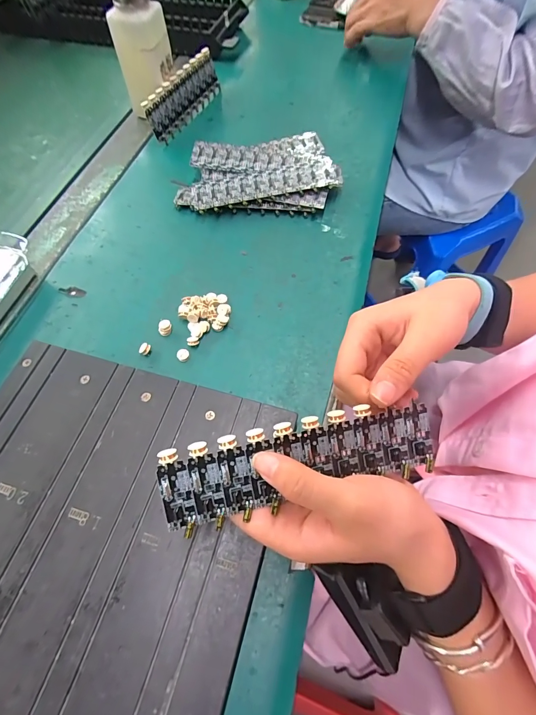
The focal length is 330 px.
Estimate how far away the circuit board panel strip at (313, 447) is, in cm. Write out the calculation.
Edges: (160, 496), (428, 428)
True size ≈ 15.4 cm
Size in the image = √((428 - 160)² + (496 - 428)²) = 276 px
Distance = focal length · true size / size in the image = 330 · 15.4 / 276 = 18.4 cm
